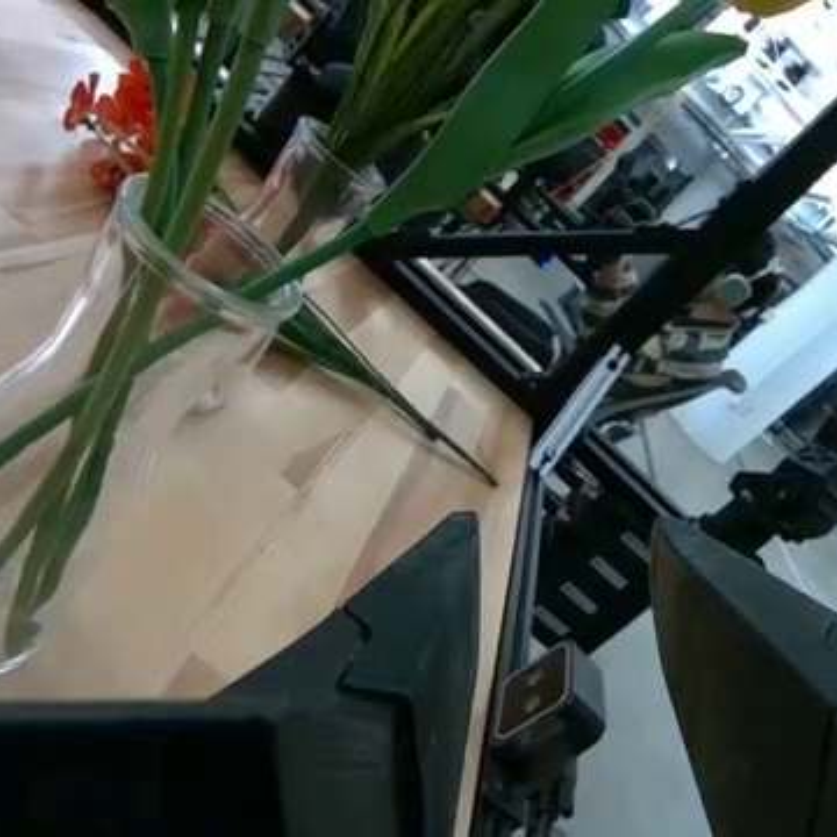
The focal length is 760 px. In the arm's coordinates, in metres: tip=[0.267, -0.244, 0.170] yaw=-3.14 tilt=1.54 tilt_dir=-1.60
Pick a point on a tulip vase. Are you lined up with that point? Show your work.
Tulip vase: pixel (61, 466)
Spot straight below the gripper: below the image
Gap right in the image ≈ -0.068 m
Gap up in the image ≈ 0.074 m
Image right, in the arm's axes = (cos(yaw), sin(yaw)) = (cos(-3.14), sin(-3.14)) = (-1.000, -0.002)
Image up, in the arm's axes = (-sin(yaw), cos(yaw)) = (0.002, -1.000)
Move = gap right × image right + gap up × image up = -0.068 × (-1.000, -0.002) + 0.074 × (0.002, -1.000) = (0.068, -0.074) m
New position = tip + move = (0.267, -0.244) + (0.068, -0.074) = (0.335, -0.318) m
Distance to move = √(0.068² + (-0.074)²) = 0.100 m
Lined up (within 0.02 m)? 0.100 ≥ 0.02, so no
